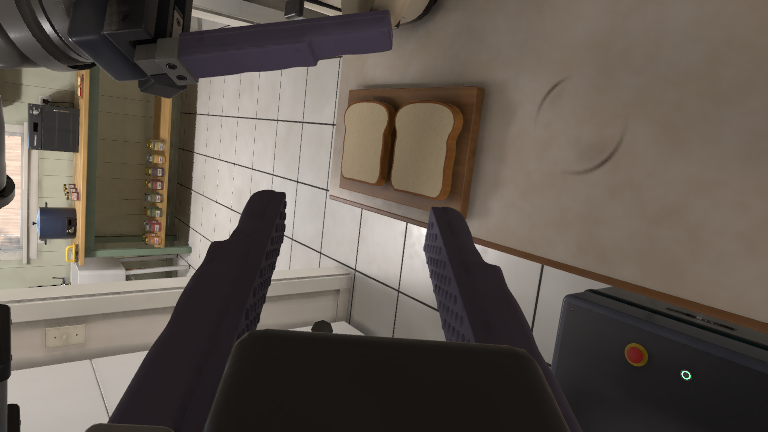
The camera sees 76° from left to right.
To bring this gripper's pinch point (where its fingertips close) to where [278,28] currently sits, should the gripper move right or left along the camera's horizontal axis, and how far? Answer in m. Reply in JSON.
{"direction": "left", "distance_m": 0.039}

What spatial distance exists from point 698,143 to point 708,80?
4.8 centimetres

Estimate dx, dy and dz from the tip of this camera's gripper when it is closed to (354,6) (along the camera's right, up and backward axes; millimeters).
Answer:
(-6, 108, -80)

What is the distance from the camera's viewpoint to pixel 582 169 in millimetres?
456

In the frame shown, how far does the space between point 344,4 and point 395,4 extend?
0.160 ft

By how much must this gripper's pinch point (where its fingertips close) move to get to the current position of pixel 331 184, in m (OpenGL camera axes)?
(-0.077, 0.053, -0.639)

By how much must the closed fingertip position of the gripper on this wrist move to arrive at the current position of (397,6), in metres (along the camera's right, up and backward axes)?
(0.015, 0.098, -0.056)

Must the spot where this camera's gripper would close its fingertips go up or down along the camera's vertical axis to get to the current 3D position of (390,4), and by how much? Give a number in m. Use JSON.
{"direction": "up", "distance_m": 0.098}

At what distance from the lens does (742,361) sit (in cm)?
88.7

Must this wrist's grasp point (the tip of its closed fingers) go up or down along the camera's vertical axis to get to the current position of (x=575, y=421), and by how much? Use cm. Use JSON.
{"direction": "down", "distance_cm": 3.4}

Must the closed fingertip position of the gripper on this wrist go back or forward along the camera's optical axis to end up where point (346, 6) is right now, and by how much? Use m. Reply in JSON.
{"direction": "forward", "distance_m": 0.091}

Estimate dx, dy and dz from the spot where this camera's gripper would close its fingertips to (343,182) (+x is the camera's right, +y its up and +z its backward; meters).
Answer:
(-0.053, 0.053, -0.585)

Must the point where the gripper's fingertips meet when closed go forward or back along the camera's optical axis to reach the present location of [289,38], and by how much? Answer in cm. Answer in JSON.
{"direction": "forward", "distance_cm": 5.4}

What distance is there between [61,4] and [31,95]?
4.702 m

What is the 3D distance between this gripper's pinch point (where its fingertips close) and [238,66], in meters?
0.116

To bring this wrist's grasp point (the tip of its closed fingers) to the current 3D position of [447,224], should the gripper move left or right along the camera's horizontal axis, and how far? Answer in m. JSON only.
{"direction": "right", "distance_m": 0.029}

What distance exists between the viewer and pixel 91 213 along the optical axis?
386.3 cm

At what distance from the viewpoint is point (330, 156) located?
8.249 ft

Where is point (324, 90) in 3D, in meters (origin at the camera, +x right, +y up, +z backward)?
(-0.310, 0.654, -2.562)

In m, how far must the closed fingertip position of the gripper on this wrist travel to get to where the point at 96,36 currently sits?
0.159
